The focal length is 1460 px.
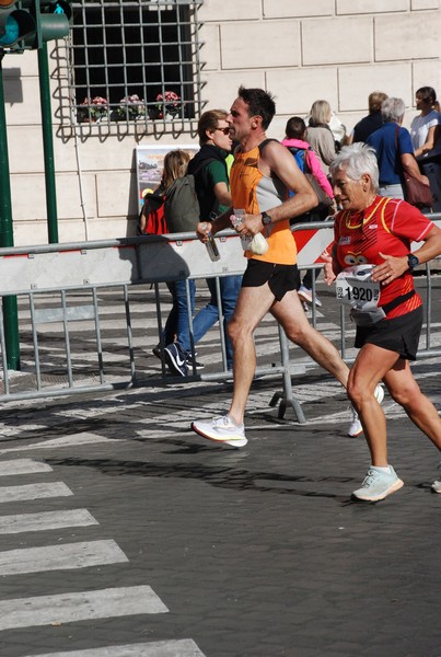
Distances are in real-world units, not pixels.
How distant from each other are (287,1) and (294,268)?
12191 mm

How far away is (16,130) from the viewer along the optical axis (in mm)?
18859

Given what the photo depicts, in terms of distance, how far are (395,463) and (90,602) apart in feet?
8.36

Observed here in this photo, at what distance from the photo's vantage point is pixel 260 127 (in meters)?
7.78

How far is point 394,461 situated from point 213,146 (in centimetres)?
341

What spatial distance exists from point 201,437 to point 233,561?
2676mm

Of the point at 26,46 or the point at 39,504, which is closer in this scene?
the point at 39,504

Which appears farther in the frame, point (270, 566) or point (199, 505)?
point (199, 505)

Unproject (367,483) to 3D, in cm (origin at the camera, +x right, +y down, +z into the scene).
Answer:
(65, 69, 649)

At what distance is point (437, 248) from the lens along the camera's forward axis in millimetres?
6352

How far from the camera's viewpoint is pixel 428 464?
721 cm

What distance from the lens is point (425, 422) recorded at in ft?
21.4

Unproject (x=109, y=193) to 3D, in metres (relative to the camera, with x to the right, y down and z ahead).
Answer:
(-1.46, -1.79, 19.25)

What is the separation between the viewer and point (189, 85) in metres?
19.6

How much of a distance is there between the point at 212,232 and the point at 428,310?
7.10ft

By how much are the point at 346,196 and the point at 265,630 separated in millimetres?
2305

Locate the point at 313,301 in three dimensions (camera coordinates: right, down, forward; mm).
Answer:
(596, -172, 9328)

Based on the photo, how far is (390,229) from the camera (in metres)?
6.38

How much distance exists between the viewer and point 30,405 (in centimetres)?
970

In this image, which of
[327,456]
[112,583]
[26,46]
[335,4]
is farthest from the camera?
[335,4]

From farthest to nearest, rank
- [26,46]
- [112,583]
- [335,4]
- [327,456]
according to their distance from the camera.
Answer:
[335,4] → [26,46] → [327,456] → [112,583]

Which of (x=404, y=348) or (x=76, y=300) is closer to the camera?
(x=404, y=348)

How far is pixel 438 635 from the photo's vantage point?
4.64 m
